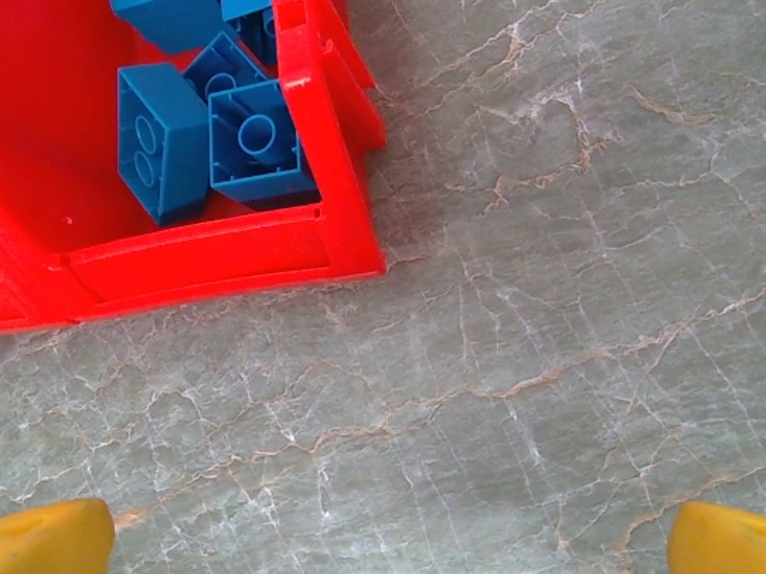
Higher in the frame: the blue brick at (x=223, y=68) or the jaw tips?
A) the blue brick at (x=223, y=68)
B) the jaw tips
A
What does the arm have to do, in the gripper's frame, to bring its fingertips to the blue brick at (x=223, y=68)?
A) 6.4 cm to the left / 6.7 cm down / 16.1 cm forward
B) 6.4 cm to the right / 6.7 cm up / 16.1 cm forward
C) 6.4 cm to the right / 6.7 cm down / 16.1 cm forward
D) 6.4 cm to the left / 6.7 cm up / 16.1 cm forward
D
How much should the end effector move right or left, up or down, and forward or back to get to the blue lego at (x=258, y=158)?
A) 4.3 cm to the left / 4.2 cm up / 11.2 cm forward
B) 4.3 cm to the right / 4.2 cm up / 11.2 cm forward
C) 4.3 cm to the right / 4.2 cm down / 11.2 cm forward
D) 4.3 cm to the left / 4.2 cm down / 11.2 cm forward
A
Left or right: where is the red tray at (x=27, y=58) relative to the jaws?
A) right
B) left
B
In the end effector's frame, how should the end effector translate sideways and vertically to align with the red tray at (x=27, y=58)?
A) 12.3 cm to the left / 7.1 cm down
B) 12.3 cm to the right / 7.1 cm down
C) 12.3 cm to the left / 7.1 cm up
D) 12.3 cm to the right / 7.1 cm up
C
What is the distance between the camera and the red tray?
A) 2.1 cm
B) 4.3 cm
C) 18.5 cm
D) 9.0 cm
C
